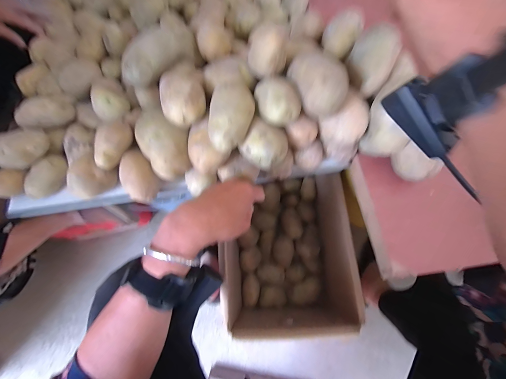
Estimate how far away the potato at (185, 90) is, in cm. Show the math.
Edges: (184, 61), (184, 127)
Real span ≈ 8.8 cm
Span in pixels = 127 - 61 = 66 px
Focal length ≈ 220 px
Depth = focal length * real span / span in pixels = 220 * 8.8 / 66 = 29.3 cm
